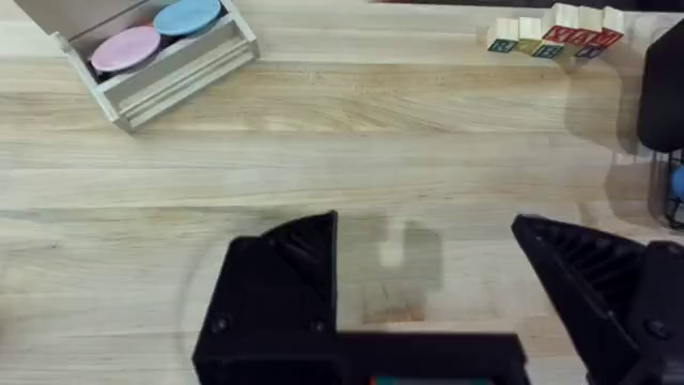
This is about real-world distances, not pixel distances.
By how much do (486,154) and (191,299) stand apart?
0.394 meters

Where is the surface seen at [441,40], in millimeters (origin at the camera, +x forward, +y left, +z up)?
(519, -137, 209)

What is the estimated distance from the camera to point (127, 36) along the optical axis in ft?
1.472

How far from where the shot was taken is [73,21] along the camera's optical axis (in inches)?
16.46

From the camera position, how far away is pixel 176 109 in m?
0.473

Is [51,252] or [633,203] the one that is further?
[633,203]

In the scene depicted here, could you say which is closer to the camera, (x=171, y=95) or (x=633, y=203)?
(x=171, y=95)

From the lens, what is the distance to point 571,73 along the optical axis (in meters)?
0.526

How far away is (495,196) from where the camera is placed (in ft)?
1.589

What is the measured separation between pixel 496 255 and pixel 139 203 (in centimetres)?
42.5

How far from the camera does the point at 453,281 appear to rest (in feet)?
1.510

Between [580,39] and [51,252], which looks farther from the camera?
[580,39]

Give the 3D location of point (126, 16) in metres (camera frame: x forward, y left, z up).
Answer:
(0.452, 0.247, 0.209)

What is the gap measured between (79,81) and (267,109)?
0.747 feet

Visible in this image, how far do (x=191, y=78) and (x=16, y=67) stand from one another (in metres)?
0.211

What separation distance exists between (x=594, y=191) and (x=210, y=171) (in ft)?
1.580

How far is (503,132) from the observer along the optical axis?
50.1 cm

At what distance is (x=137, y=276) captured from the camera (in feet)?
1.419

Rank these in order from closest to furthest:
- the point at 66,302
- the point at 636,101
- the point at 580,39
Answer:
the point at 66,302 → the point at 580,39 → the point at 636,101

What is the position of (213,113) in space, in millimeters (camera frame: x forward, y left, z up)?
(476, 154, 101)

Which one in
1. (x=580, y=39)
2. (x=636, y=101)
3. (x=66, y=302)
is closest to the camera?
(x=66, y=302)

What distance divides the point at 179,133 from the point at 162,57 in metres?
0.086

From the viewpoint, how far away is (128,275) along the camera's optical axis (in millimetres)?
432
